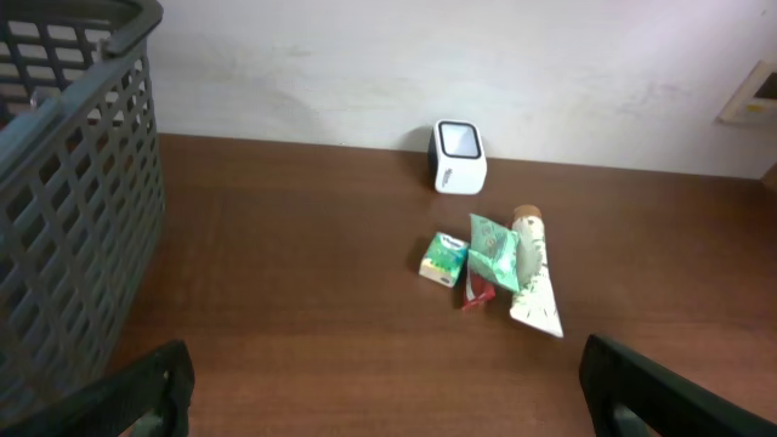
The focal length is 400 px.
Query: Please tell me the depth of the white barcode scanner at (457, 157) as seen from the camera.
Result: ~27.2 inches
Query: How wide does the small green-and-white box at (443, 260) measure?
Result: ~2.1 inches
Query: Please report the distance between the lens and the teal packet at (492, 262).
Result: ~19.9 inches
